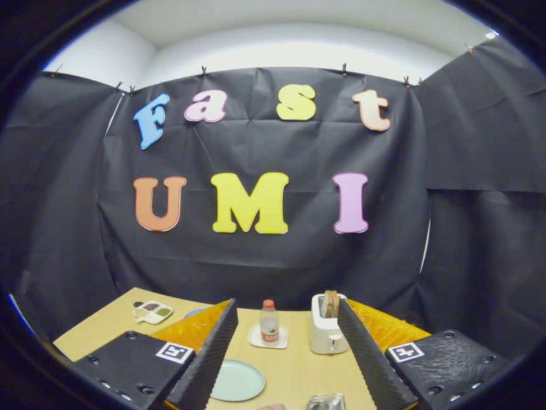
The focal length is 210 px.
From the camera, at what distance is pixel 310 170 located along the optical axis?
0.893m

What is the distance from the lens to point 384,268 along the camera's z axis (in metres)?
0.838

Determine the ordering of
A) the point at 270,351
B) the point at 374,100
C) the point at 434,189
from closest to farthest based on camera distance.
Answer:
the point at 270,351 → the point at 434,189 → the point at 374,100

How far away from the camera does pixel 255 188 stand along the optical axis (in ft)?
2.990

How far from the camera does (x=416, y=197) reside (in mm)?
798

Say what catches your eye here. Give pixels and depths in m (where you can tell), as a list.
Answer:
- wooden table [297,375]
- white toaster [326,331]: 0.450 m
- small white tray [152,311]: 0.649 m
- small shiny holder [326,405]
- white coaster [280,341]: 0.556 m
- pale green plate [238,380]

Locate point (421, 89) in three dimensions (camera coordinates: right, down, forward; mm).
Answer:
(773, -738, 698)

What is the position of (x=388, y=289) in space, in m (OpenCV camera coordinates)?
(0.565, 0.480, 0.820)

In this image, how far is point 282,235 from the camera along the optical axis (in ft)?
2.963

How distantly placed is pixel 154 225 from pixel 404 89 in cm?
161.6

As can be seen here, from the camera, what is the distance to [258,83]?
0.895 m

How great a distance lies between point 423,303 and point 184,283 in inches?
48.57

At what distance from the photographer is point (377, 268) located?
2.773 feet

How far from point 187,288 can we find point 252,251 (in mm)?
443

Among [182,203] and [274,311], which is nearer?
[274,311]

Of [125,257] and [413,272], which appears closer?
[413,272]

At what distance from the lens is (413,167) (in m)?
0.805

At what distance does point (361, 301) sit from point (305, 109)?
3.661 feet
